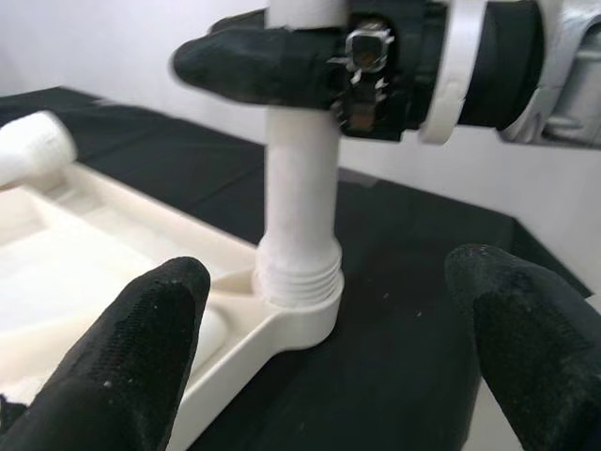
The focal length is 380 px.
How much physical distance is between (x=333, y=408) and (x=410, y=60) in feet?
0.606

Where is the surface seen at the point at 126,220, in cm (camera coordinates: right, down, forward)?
(-16.5, -0.4, 35.4)

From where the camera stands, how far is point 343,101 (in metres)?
0.141

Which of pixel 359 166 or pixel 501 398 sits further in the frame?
pixel 359 166

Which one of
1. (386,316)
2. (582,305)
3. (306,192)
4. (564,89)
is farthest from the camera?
(386,316)

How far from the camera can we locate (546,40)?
0.387 ft

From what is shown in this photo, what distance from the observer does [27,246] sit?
0.317 meters

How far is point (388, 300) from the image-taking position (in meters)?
0.291

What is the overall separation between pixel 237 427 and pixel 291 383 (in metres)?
0.040

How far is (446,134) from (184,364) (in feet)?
0.370

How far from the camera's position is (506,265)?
81 mm

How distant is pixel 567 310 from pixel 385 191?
15.10 inches

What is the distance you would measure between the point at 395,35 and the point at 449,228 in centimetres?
28.8

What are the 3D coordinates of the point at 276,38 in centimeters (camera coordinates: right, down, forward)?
(-1.0, -6.6, 13.5)

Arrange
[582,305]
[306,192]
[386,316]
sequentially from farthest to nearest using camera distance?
[386,316], [306,192], [582,305]

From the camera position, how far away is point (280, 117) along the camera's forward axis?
0.171 metres

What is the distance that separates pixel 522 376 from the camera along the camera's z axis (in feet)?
0.230

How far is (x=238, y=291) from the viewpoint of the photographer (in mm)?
246

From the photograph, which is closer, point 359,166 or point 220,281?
point 220,281

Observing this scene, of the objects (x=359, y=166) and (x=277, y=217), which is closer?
(x=277, y=217)

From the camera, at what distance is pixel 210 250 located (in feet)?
0.982

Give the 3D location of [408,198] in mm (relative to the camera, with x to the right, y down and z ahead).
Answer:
(117, -29, 428)

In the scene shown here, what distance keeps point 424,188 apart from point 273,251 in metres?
0.262
